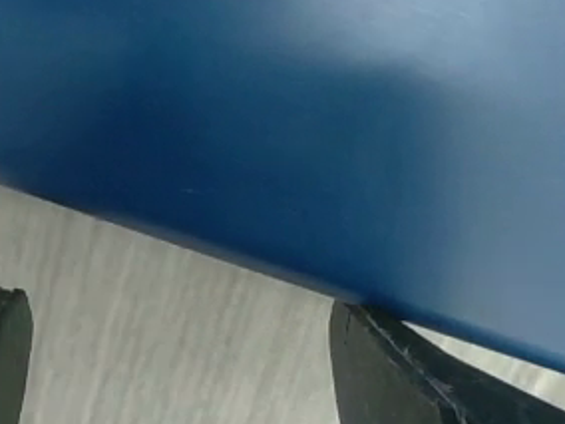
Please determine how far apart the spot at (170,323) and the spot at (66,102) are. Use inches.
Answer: 3.9 inches
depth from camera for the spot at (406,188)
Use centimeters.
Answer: 12.5 centimeters
